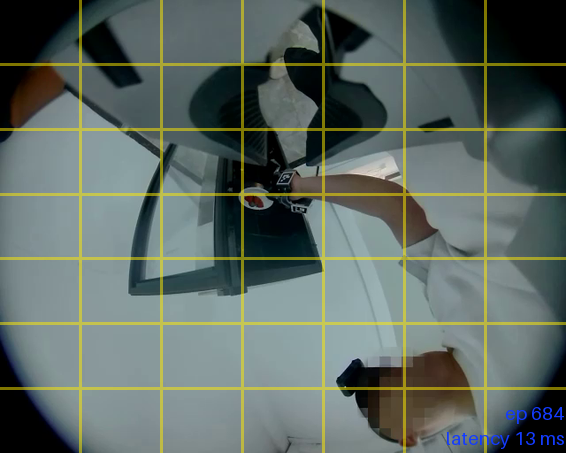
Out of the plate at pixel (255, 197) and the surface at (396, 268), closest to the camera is the plate at pixel (255, 197).
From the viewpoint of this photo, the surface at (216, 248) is 24.0 centimetres away.
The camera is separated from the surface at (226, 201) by 28.3 centimetres.
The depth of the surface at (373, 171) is 103.8 centimetres.
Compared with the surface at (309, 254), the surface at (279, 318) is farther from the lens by 32.4 centimetres.
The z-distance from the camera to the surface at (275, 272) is 34.3 centimetres.
